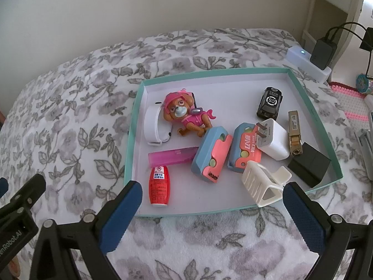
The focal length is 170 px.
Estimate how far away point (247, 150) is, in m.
0.217
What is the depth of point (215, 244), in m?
0.177
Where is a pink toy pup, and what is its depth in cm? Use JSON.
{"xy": [186, 113], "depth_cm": 23.5}
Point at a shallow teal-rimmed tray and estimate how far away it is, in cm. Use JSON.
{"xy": [307, 102], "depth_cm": 26.2}
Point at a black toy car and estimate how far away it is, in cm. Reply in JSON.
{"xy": [269, 103], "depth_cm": 25.0}
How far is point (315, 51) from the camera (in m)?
0.291
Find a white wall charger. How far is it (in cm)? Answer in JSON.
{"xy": [273, 141], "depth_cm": 19.7}
